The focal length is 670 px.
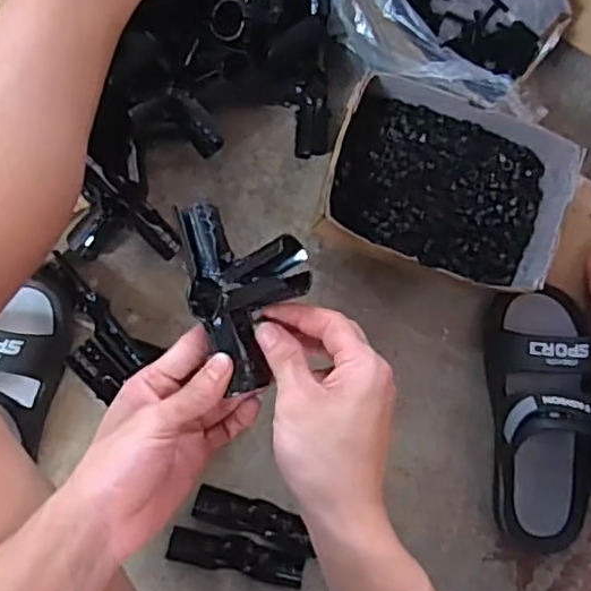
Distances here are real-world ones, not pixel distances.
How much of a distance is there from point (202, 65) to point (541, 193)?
343 mm

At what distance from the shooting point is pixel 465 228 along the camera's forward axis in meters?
0.63

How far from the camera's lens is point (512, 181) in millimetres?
634

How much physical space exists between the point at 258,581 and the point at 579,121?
0.57 metres

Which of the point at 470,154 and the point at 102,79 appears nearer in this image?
the point at 102,79

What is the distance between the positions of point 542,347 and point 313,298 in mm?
218

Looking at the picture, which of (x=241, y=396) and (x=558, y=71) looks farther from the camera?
(x=558, y=71)

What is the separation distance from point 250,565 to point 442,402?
0.24 metres

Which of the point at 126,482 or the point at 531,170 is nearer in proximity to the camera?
the point at 126,482

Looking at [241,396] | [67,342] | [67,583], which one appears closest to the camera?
[67,583]

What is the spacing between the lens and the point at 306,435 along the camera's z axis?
1.217 ft

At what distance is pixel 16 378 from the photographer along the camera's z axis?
61.2cm

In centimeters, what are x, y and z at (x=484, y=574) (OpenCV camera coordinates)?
(18.6, 27.4, 67.2)

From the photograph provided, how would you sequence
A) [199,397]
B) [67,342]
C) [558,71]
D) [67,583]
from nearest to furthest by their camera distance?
[67,583] < [199,397] < [67,342] < [558,71]

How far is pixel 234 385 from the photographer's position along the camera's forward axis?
0.43m

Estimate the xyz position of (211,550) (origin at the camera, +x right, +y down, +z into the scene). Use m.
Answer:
(-0.081, 0.242, 0.647)

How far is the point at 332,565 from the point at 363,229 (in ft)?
1.04

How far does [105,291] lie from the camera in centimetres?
64.0

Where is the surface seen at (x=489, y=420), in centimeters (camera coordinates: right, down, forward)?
(19.1, 12.2, 66.3)

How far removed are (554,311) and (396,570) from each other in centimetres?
39.7

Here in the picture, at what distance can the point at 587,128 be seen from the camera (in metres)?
0.70

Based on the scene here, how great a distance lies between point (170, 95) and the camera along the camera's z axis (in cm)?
57.6

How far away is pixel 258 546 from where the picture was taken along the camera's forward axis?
64.6 cm
